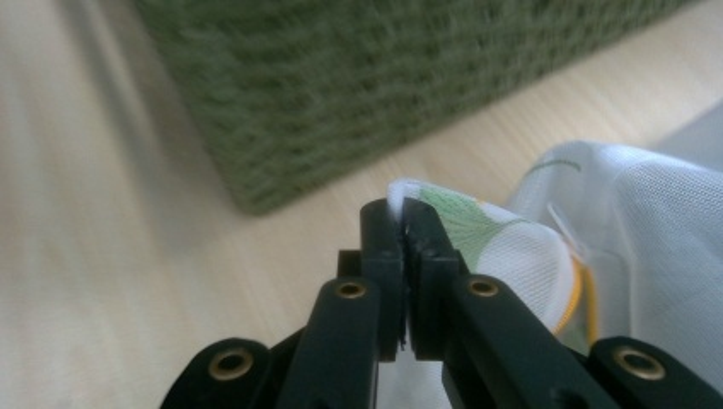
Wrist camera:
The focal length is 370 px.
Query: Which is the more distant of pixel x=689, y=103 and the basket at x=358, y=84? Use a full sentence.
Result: Comparing pixel x=689, y=103 with the basket at x=358, y=84, the object at greater depth is pixel x=689, y=103.
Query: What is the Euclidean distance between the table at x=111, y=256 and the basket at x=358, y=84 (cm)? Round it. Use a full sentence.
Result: A straight line from the table at x=111, y=256 to the basket at x=358, y=84 would be 13 cm long.
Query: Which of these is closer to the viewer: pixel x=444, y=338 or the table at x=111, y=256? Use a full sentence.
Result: When pixel x=444, y=338 and the table at x=111, y=256 are compared by distance to the camera, the closer is pixel x=444, y=338.
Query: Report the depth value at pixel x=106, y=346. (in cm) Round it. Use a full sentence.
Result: The estimated depth of pixel x=106, y=346 from the camera is 15 cm.
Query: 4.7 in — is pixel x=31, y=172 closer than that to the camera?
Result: No
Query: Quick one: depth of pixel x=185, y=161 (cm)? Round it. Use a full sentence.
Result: The camera is separated from pixel x=185, y=161 by 19 cm.
